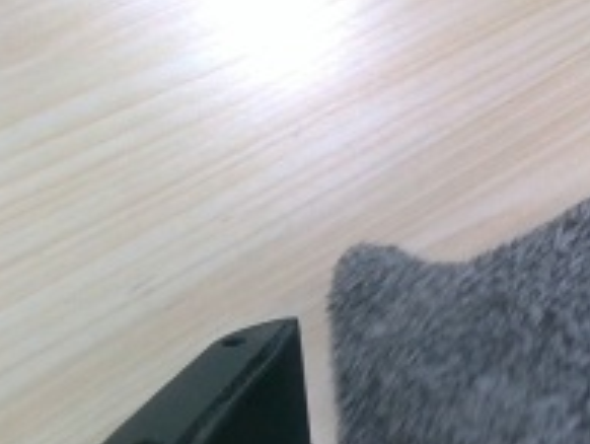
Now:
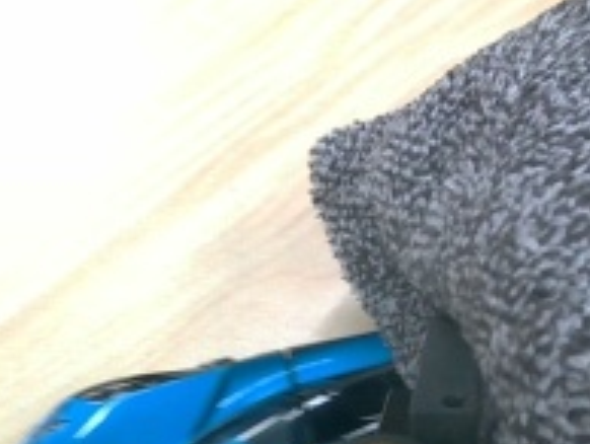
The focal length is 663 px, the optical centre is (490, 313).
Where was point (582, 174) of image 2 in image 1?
moved
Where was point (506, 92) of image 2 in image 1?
moved
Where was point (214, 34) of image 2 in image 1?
out of view
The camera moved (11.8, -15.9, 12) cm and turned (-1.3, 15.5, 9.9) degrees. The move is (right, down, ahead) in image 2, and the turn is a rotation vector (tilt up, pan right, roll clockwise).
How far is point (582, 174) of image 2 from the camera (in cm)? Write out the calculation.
In image 1: it moved, so can't triangulate
Estimated depth ≈ 7.9 cm
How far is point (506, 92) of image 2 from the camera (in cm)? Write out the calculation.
In image 1: it moved, so can't triangulate
Estimated depth ≈ 9.6 cm
